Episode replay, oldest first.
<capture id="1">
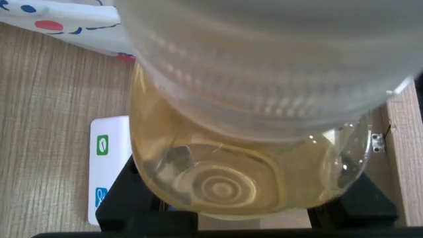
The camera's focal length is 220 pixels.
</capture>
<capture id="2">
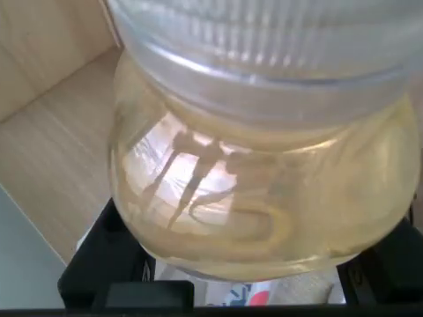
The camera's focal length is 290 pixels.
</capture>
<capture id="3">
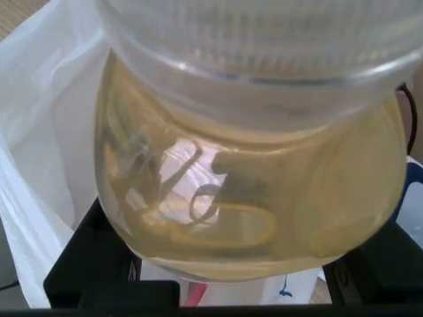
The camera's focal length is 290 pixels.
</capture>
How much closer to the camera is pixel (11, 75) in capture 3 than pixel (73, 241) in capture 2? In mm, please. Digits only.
260

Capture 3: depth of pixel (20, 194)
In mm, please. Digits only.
120

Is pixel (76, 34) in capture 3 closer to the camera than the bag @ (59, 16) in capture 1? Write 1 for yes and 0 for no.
0

